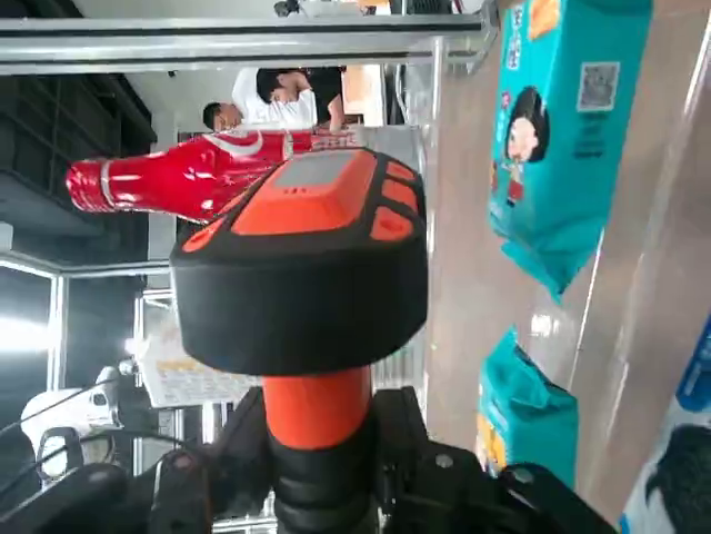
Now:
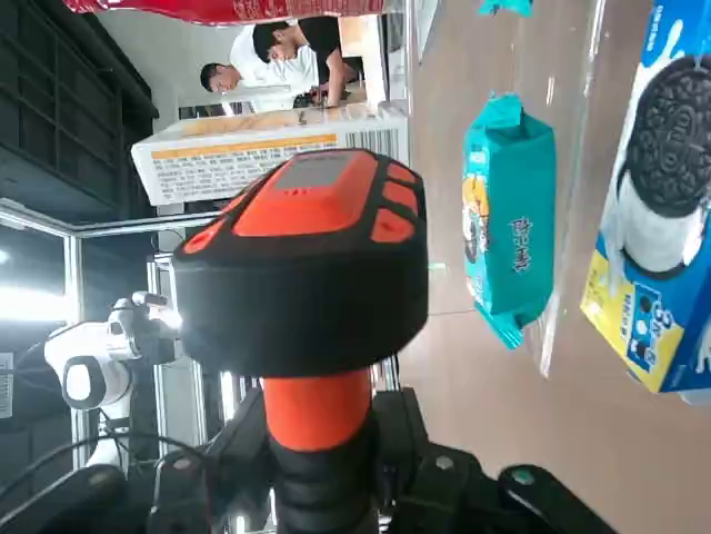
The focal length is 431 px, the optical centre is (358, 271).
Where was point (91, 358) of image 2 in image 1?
[70, 430]
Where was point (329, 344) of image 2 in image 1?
on the gripper
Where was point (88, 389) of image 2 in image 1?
[64, 462]
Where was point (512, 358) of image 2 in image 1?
hidden
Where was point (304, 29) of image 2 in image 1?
[308, 75]
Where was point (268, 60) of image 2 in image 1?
[270, 101]
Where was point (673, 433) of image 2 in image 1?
out of view
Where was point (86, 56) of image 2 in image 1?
[88, 80]
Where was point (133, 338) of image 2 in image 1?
[117, 409]
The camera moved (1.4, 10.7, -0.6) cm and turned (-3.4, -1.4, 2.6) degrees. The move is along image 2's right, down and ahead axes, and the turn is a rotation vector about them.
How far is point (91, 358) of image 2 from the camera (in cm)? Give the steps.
In image 1: (70, 430)
Lens distortion: small
Without the rotation = (70, 430) rotated by (3.4, 1.4, -2.6) degrees = (97, 411)
Shift in y = 411 − 358 = 53 px
Pixels from centre = 411 − 271 = 140 px
Depth = (focal length × move down − pixels from centre × move ahead) ÷ shift = (431 × 10.7 − 140 × (-0.6)) ÷ 53 = (4611.7 − (-84)) ÷ 53 = 4695.7 ÷ 53 = 88.6 cm
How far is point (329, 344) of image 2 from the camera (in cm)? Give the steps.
In image 1: it moves with the camera, so can't triangulate
Depth ≈ 8.0 cm
